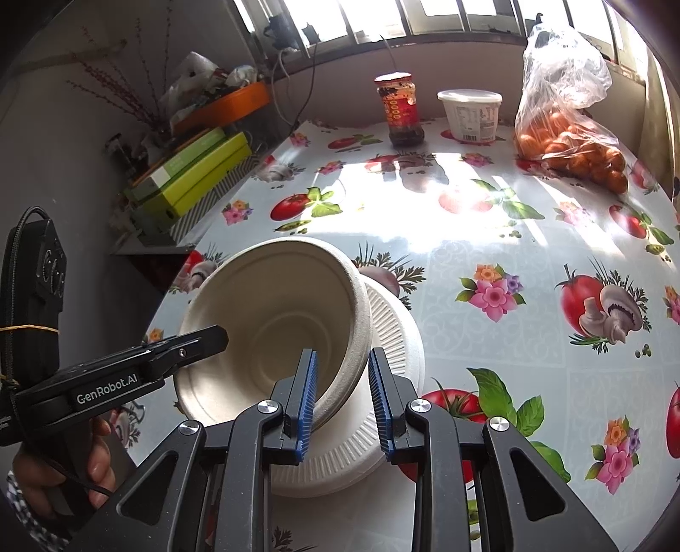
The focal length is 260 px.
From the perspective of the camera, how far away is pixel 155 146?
2.172ft

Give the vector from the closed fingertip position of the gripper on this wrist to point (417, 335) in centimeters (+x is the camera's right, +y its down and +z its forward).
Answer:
(4.9, -0.6, 3.1)

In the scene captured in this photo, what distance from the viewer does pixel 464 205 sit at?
265 millimetres

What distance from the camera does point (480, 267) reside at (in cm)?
20.8

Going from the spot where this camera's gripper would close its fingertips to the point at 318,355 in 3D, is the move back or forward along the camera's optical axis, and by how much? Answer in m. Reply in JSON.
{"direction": "forward", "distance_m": 0.039}

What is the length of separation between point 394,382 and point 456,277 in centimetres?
14.8

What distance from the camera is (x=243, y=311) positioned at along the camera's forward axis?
185 millimetres

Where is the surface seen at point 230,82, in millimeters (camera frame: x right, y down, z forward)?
(-283, -535, 475)

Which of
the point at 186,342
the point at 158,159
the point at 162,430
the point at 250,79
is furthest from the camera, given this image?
the point at 158,159

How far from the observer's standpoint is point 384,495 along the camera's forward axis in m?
0.12

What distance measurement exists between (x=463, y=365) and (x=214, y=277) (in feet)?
0.61

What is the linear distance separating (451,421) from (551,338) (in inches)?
5.78

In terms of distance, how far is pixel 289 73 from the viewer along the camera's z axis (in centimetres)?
53.2

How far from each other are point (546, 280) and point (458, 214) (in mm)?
123

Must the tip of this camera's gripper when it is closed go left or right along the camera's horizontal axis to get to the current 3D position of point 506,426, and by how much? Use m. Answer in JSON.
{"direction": "right", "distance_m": 0.052}

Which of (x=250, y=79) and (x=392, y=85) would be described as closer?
(x=392, y=85)

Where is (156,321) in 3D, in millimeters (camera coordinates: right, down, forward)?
(-261, 47, 304)

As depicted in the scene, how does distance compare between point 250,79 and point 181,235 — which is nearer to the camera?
point 181,235

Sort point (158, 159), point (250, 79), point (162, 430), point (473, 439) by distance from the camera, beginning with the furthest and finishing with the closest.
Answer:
point (158, 159) > point (250, 79) > point (162, 430) > point (473, 439)

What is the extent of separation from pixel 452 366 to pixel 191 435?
0.16m

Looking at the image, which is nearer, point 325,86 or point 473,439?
point 473,439

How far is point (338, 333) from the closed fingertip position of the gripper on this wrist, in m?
0.03

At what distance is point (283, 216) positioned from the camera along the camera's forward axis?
366mm

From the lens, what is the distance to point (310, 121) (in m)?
0.56

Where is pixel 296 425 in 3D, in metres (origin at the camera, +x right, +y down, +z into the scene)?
(-0.014, 0.043, 0.074)

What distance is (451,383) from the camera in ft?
0.52

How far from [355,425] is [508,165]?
390 millimetres
